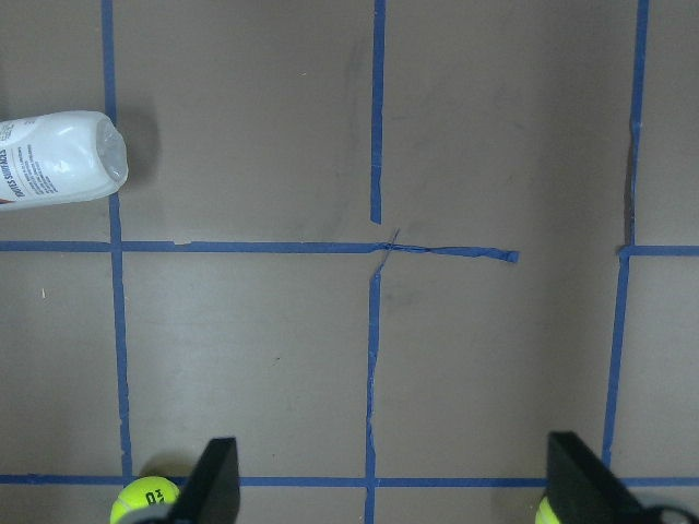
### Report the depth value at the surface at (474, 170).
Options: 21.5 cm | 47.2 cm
47.2 cm

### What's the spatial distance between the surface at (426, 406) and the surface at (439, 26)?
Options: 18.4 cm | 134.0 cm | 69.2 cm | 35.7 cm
35.7 cm

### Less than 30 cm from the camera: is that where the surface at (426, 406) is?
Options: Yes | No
No

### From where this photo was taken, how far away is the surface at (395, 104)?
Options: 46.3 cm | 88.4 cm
46.3 cm

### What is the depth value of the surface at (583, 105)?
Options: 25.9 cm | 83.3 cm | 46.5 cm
46.5 cm

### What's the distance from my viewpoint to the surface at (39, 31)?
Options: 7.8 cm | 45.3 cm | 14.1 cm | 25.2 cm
45.3 cm

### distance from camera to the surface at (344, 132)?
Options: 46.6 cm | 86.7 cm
46.6 cm

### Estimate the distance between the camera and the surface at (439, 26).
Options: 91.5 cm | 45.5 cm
45.5 cm

